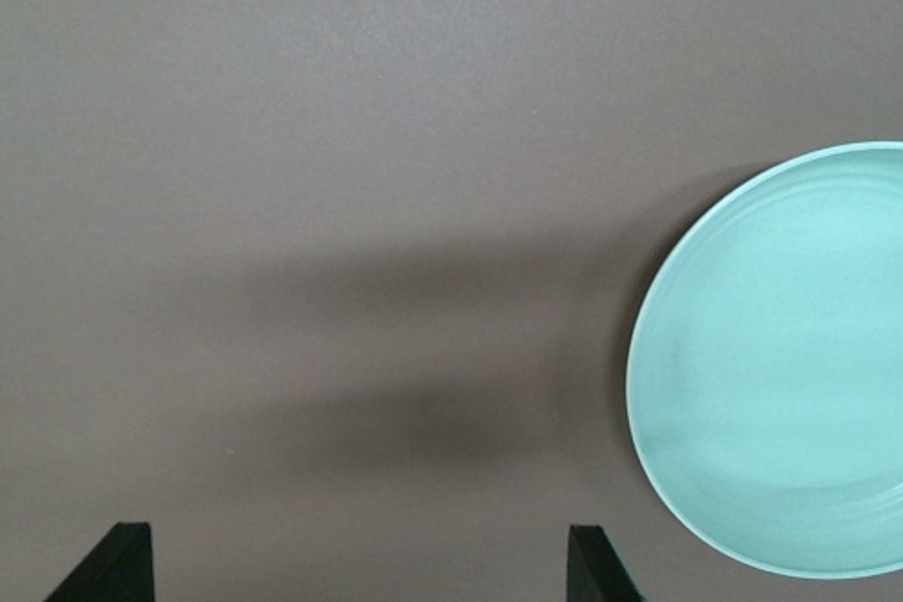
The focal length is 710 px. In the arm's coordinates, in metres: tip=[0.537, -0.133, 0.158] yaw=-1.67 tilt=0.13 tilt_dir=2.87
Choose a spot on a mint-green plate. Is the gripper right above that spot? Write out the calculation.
Mint-green plate: pixel (805, 365)
Where the gripper would land: (392, 331)
Error right in the image ~ 0.191 m
Error up in the image ~ -0.017 m
Image right, in the arm's axes = (cos(yaw), sin(yaw)) = (cos(-1.67), sin(-1.67)) = (-0.099, -0.995)
Image up, in the arm's axes = (-sin(yaw), cos(yaw)) = (0.995, -0.099)
Move = error right * image right + error up * image up = 0.191 * (-0.099, -0.995) + (-0.017) * (0.995, -0.099) = (-0.036, -0.188) m
Target = tip + move = (0.537, -0.133) + (-0.036, -0.188) = (0.501, -0.321) m
Length of the move = sqrt((-0.036)**2 + (-0.188)**2) = 0.191 m
Lined up (within 0.02 m)? 0.191 >= 0.02, so no
